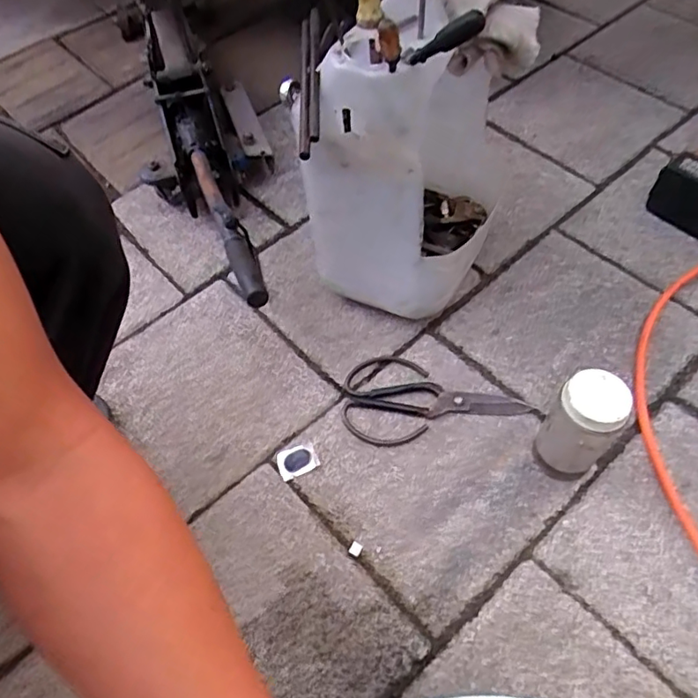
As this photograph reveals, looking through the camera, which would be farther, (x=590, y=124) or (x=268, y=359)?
(x=590, y=124)

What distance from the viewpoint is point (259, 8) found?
103.3 cm

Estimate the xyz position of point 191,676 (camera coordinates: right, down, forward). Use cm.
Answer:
(-7.8, 16.2, 28.4)

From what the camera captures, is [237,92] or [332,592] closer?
[332,592]

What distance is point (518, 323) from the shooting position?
686mm

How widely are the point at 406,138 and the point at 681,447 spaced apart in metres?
0.424

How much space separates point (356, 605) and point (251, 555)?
0.111 metres

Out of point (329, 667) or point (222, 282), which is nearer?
point (329, 667)

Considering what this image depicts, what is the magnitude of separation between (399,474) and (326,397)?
12.2cm

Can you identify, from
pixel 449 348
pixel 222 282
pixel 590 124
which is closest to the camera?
pixel 449 348

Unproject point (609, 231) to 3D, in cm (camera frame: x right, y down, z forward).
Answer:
(34.5, -15.6, 75.9)

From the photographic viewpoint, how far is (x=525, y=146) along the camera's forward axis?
2.827 ft

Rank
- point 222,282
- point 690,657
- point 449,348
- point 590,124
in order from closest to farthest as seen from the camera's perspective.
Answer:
point 690,657
point 449,348
point 222,282
point 590,124

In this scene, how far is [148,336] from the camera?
0.711 metres

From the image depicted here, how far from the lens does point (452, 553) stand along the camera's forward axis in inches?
21.66

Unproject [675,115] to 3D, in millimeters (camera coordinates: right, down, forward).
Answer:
(493, -354, 867)

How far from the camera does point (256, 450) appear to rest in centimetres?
62.0

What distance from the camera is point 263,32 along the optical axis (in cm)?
104.4

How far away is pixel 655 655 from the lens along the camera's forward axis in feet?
1.623

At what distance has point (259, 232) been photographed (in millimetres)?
812

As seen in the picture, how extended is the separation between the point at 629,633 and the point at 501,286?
1.297 feet

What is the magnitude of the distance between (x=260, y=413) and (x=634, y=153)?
0.678 m

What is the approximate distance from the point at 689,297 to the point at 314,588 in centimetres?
54.7
